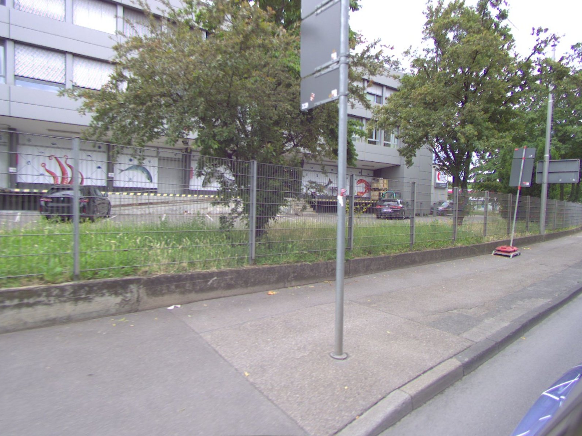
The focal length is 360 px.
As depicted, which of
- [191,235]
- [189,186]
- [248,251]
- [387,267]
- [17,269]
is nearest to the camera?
[17,269]

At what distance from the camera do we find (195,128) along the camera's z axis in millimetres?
5145

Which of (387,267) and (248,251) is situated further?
(387,267)

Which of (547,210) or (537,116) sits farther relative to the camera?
(537,116)

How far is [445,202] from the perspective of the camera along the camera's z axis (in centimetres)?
1016

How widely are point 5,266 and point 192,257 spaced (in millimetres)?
2176

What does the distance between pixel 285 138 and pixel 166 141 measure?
10.2 ft

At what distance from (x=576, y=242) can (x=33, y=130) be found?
27.4 m

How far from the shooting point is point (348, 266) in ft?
23.0

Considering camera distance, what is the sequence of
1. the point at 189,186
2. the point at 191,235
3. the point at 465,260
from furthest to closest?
the point at 189,186 > the point at 465,260 > the point at 191,235

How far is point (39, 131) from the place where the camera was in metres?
19.0

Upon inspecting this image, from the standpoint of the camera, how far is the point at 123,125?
222 inches

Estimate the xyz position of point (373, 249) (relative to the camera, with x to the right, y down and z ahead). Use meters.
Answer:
(1.76, 0.66, 8.01)

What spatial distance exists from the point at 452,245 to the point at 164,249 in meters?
8.33

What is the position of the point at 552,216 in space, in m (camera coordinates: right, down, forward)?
(12.72, -0.09, 18.64)

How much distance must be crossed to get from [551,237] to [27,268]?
20.3 metres

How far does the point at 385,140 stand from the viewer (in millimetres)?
32906

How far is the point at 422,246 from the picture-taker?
365 inches

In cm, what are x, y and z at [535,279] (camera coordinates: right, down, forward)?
(529, 128, 830)

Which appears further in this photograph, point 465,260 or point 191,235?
point 465,260

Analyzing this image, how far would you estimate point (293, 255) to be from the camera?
620 centimetres

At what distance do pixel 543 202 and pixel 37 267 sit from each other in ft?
64.3

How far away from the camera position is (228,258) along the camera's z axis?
5.66 meters
